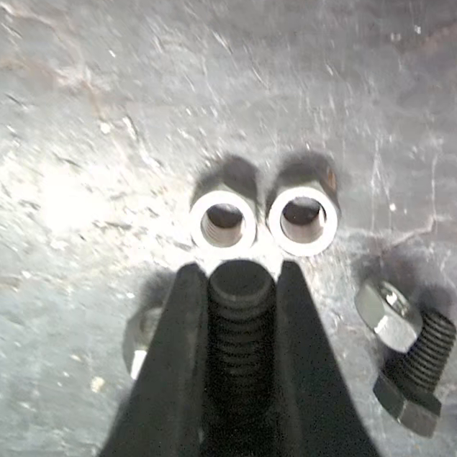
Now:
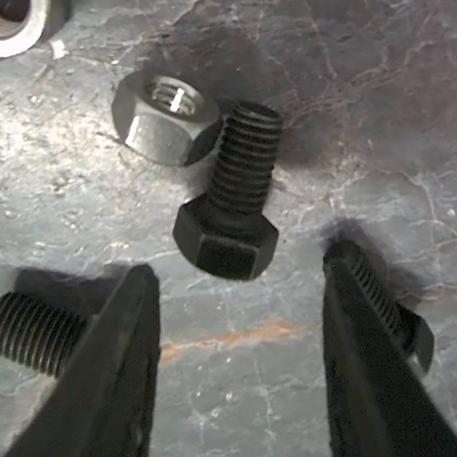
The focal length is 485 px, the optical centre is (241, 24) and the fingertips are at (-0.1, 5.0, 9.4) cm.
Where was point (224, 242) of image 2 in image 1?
[420, 409]
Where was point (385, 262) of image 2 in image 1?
out of view
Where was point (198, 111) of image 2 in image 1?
[408, 313]
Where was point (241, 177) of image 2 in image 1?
[428, 363]
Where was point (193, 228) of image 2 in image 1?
[395, 391]
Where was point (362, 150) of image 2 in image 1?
out of view
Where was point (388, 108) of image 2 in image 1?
out of view
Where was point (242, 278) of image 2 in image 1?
[425, 436]
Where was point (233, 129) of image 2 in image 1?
[427, 329]
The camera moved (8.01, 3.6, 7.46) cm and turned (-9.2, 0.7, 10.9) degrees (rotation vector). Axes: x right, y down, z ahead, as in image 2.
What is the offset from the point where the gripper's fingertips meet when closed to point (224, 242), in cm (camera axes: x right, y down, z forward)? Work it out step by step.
Match in image 1: (420, 409)
Lens distortion: small
With the camera's turn undone = (420, 409) rotated by (9.2, -0.7, -10.9) degrees = (452, 260)
Shift in x = 452 − 224 = 228 px
Pixels from centre = 452 − 241 = 211 px
Depth = (focal length × move right − pixels from centre × move ahead) / shift = (485 × 8.01 − 211 × 7.46) / 228 = (3884.85 − 1574.06) / 228 = 2310.79 / 228 = 10.1 cm
Right of the camera ≈ -0.4 cm
Down from the camera ≈ 4.3 cm
From the fingertips = (right, down, depth) − fingertips = (-0.4, 4.3, 10.1) − (-0.1, 5.0, 9.4) = (-0.3, -0.7, 0.7) cm
If I closed now, would that point be between the fingertips? maybe
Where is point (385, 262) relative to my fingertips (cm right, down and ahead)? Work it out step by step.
Match in image 1: out of view, so can't triangulate
Estimated depth ≈ 13.0 cm
Right of the camera ≈ 3.9 cm
Down from the camera ≈ 6.0 cm
From the fingertips = (right, down, depth) − fingertips = (3.9, 6.0, 13.0) − (-0.1, 5.0, 9.4) = (4.0, 1.0, 3.6) cm
If I closed now, would that point be between the fingertips? no
